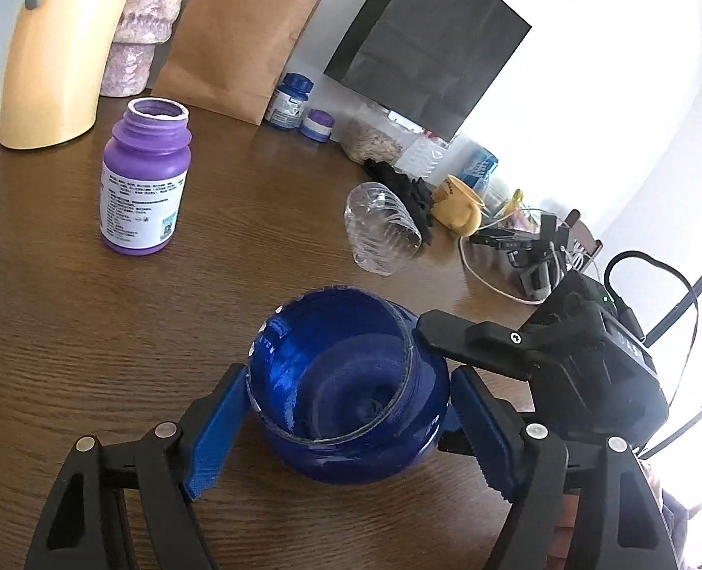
1. Does the spot at <460, 500> lie beyond 4 inches of the camera?
yes
2. Looking at this photo, would you say the spot at <181, 262> is nearer to the camera than the spot at <539, 158>?
yes
3. Depth order question: does the spot at <334, 403> come after the spot at <175, 209> going away from the camera?
no
4. Order the spot at <138, 420> and the spot at <167, 241> by distance to the camera: which is closest?
the spot at <138, 420>
